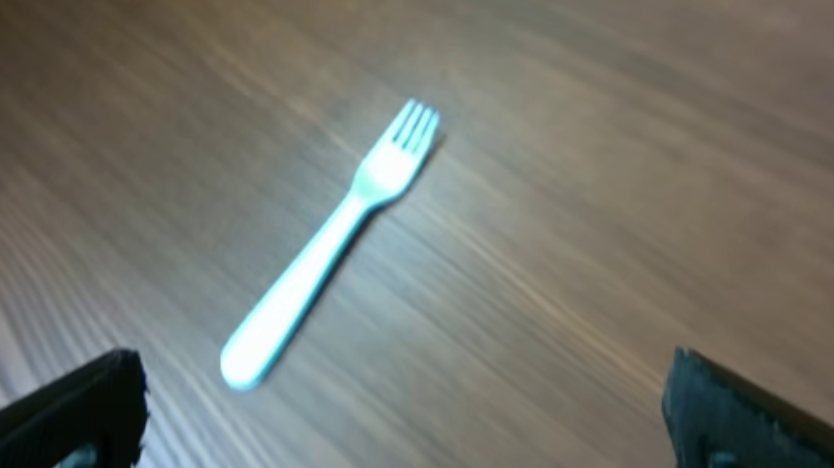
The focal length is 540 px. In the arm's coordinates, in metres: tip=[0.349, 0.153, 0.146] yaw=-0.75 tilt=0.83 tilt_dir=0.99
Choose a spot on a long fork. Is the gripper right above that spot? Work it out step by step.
Long fork: pixel (395, 159)
Where the gripper would land: (465, 383)
Offset right in the image ≈ -0.033 m
Offset up in the image ≈ 0.107 m
Image right, in the arm's axes = (cos(yaw), sin(yaw)) = (cos(-0.75), sin(-0.75)) = (0.732, -0.682)
Image up, in the arm's axes = (-sin(yaw), cos(yaw)) = (0.682, 0.732)
Move = offset right × image right + offset up × image up = -0.033 × (0.732, -0.682) + 0.107 × (0.682, 0.732) = (0.049, 0.101) m
New position = tip + move = (0.349, 0.153) + (0.049, 0.101) = (0.398, 0.254) m
Length of the move = √(0.049² + 0.101²) = 0.112 m
Lined up (within 0.02 m)? 0.112 ≥ 0.02, so no
